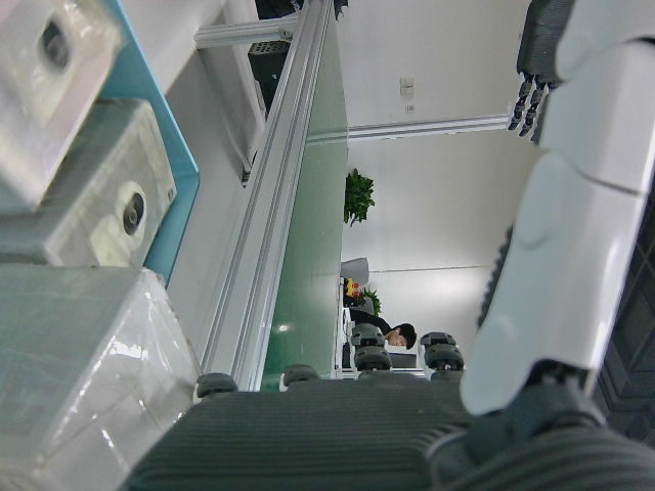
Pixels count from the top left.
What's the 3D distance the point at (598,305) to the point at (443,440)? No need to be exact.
3 cm.
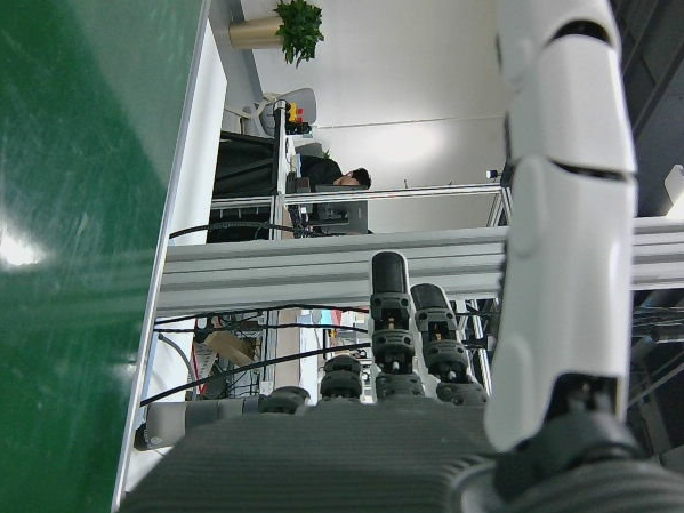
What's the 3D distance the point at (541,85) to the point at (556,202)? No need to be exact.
2 cm.
